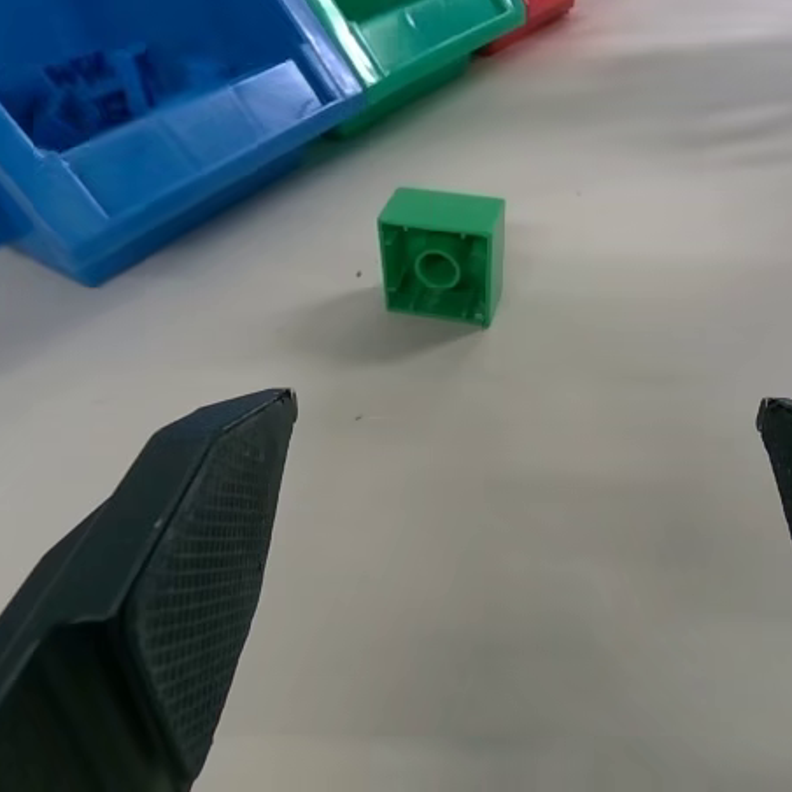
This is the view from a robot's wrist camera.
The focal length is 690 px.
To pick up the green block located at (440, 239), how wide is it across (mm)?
33 millimetres

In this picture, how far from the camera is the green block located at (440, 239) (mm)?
186 millimetres

